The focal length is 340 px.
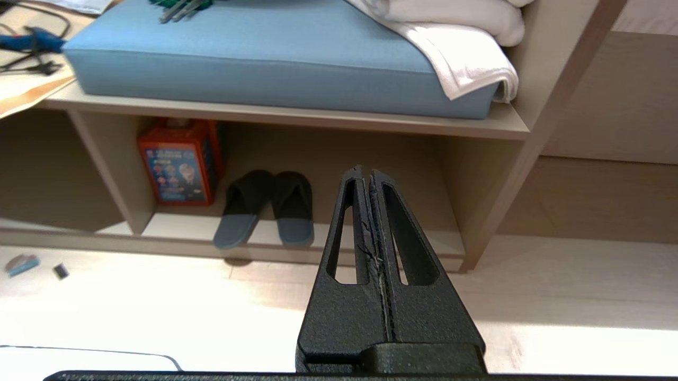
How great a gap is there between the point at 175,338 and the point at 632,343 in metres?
1.014

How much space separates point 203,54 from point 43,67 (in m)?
0.328

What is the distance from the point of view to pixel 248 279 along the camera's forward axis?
82.0cm

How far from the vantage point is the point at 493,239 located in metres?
0.951

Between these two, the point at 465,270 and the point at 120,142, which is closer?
the point at 120,142

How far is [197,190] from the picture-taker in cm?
84.8

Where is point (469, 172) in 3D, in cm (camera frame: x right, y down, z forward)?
(31.2, -3.8, 82.9)

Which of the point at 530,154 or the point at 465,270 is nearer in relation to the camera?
the point at 530,154

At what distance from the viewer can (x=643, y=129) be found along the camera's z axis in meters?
1.149

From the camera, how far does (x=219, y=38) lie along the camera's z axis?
56.1 cm

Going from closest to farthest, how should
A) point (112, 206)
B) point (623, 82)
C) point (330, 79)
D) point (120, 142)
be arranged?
point (330, 79) → point (120, 142) → point (112, 206) → point (623, 82)

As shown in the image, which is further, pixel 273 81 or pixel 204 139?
pixel 204 139

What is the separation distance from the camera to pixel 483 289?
2.747ft

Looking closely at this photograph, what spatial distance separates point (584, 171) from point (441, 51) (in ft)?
3.114

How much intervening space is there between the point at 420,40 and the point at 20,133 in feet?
3.923

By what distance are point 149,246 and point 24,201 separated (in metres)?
0.345

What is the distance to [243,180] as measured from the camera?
2.827ft

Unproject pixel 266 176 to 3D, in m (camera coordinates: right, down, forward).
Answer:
(-0.204, -0.031, 0.948)

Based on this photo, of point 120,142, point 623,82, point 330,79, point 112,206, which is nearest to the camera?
point 330,79

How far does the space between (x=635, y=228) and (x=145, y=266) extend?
1376mm

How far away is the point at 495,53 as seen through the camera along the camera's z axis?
0.555 metres

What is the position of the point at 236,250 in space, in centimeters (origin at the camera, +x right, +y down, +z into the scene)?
(-25.1, 15.1, 82.5)

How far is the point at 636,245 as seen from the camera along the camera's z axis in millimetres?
967
